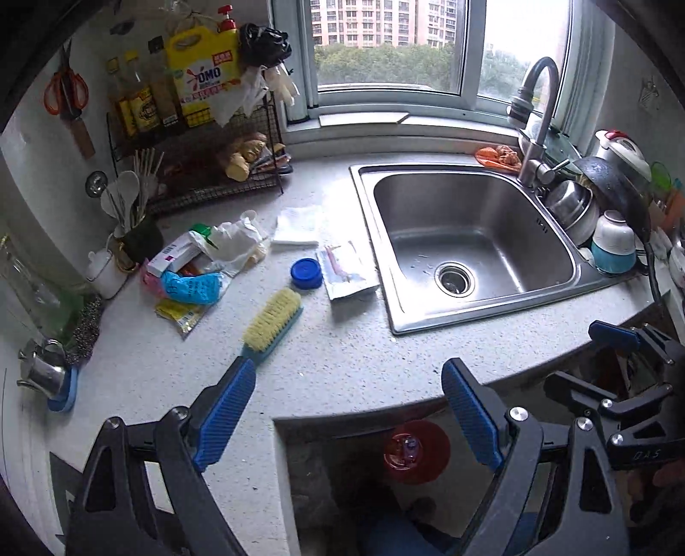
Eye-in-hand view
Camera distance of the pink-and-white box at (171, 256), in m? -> around 0.333 metres
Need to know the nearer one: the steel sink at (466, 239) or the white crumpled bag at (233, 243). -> the white crumpled bag
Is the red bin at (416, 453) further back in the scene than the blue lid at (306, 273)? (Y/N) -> Y
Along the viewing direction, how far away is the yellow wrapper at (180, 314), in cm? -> around 31.3 centimetres
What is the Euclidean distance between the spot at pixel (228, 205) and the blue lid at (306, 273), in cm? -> around 26.5 centimetres
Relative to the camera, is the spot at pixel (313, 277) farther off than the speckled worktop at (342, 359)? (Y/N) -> Y
